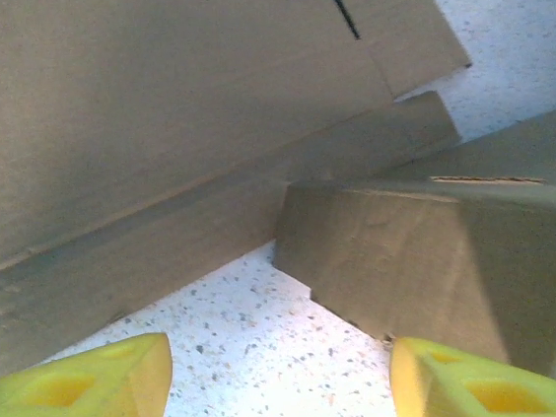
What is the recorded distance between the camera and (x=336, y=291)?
6.42 inches

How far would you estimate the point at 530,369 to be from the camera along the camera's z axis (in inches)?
3.58

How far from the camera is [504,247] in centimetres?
10.0

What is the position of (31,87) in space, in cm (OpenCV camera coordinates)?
(-13.2, -6.5, 20.4)

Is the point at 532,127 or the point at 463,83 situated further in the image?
the point at 463,83

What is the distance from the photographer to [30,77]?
0.673 ft

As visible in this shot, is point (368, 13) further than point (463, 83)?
No

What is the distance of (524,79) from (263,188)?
26.6cm

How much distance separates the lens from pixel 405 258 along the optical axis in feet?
0.42

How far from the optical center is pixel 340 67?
0.27 meters

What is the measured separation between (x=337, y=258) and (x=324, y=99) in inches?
5.23

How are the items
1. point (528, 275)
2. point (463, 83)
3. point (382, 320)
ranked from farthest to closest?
point (463, 83), point (382, 320), point (528, 275)

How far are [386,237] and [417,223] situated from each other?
0.01m

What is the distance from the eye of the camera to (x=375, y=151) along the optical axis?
26.2 centimetres

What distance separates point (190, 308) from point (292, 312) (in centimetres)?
5.6

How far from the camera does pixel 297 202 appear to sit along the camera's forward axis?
8.17 inches

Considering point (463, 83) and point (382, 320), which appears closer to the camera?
point (382, 320)

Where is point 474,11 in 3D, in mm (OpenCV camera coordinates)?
(173, -174, 339)

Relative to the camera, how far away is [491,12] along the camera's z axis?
346mm

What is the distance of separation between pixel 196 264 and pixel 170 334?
3.8 cm

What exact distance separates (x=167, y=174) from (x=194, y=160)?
1.8 centimetres

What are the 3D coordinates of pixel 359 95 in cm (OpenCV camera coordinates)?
(5.7, -7.9, 26.8)

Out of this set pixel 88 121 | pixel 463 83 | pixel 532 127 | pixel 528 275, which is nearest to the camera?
pixel 528 275
